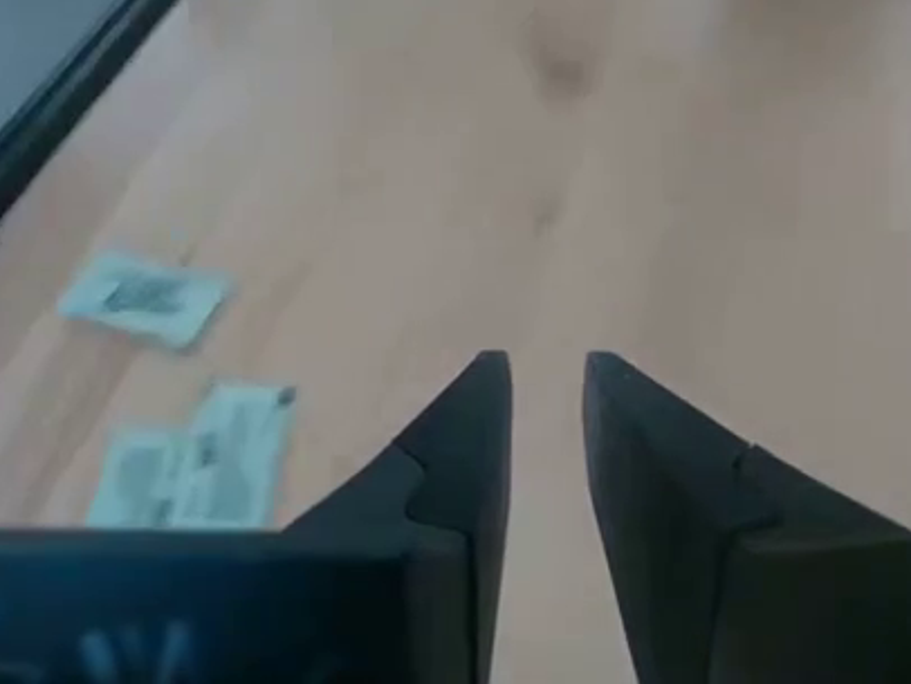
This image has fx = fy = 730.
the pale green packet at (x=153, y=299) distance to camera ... 29.5 cm.
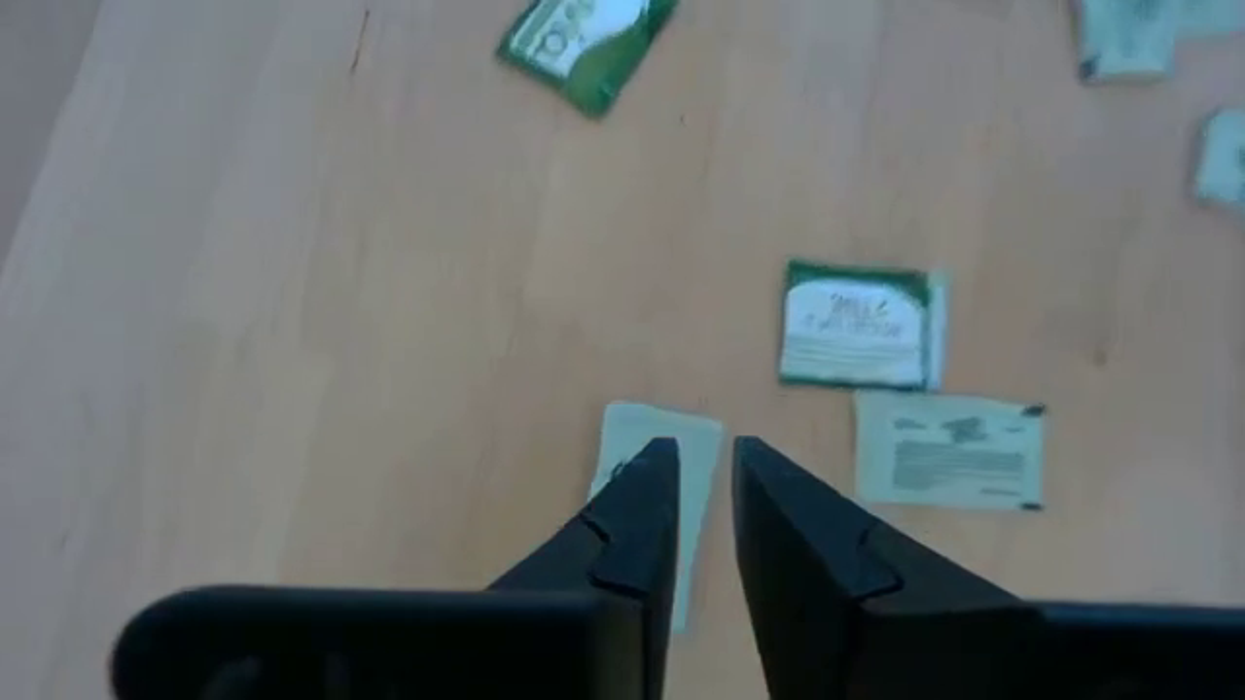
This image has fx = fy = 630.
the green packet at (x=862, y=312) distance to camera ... 19.5 cm.
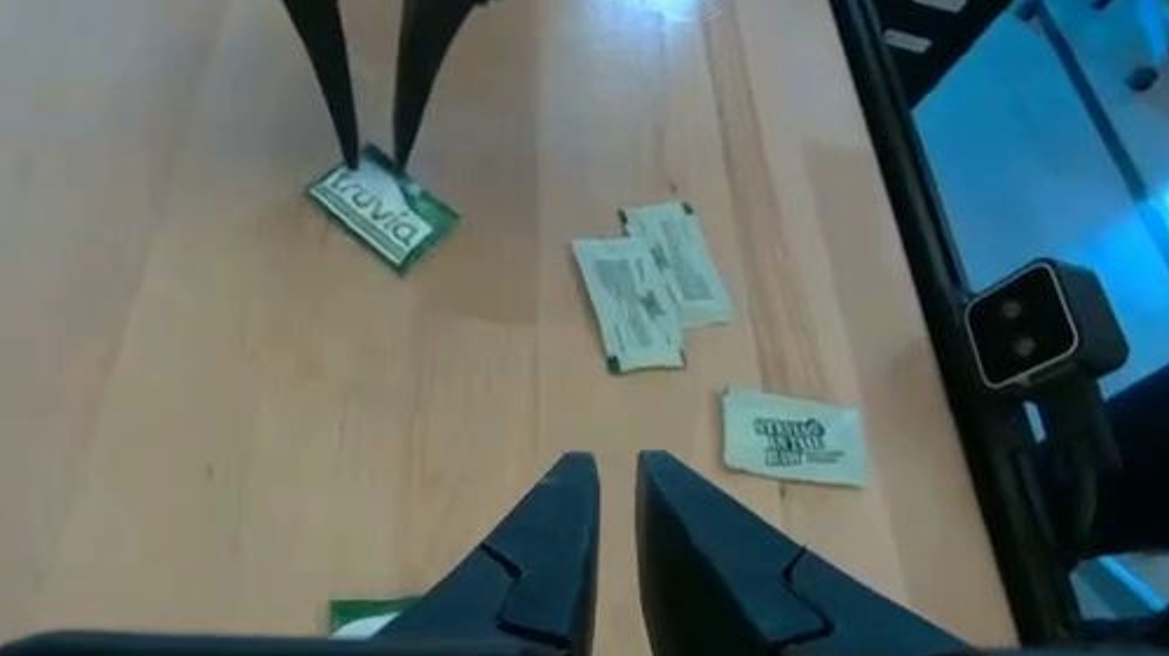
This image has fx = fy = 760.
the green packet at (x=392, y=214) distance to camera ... 29.9 cm.
